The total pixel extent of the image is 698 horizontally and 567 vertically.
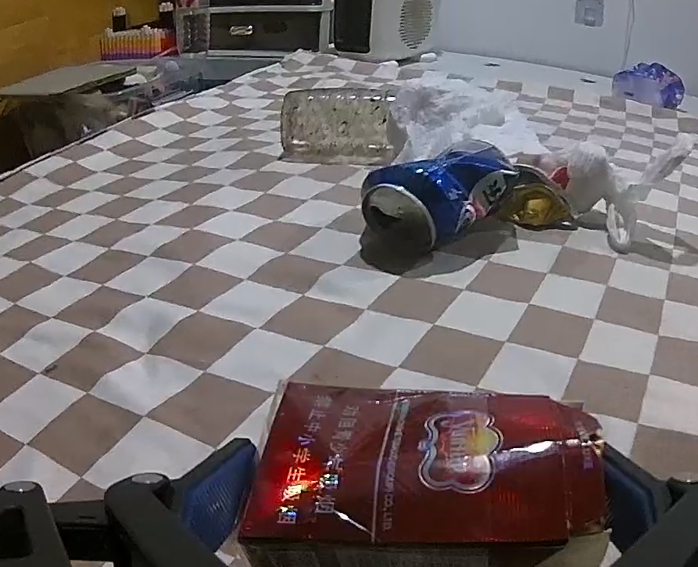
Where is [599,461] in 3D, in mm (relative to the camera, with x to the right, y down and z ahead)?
(53, 38, 113)

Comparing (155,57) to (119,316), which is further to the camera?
(155,57)

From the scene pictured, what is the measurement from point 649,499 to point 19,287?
372 millimetres

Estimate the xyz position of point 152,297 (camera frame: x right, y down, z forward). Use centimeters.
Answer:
(-11.5, 0.7, 32.9)

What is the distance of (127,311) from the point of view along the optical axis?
0.32 metres

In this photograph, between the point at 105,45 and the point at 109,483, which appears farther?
the point at 105,45

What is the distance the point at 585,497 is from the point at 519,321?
0.20 meters

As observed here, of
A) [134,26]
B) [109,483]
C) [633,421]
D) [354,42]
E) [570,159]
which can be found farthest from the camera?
[134,26]

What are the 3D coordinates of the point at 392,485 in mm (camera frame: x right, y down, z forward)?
(9, 42, 117)

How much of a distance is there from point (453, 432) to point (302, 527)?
0.130 ft

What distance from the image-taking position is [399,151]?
49.0cm

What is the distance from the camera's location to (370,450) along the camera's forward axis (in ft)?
0.41

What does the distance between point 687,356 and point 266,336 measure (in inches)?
8.81

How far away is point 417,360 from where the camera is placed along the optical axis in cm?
28.0

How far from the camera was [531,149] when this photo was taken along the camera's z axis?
0.43 m

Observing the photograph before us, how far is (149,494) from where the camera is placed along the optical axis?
93mm

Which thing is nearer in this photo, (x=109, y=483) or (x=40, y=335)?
(x=109, y=483)

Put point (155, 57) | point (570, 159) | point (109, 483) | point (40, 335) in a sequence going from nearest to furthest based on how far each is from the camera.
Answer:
point (109, 483) < point (40, 335) < point (570, 159) < point (155, 57)

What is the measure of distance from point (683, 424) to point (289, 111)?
1.350 ft

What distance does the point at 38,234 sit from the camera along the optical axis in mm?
411

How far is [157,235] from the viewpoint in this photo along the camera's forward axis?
0.40 m

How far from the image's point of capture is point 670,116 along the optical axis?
71.1 centimetres

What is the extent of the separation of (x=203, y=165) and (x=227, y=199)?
0.305ft
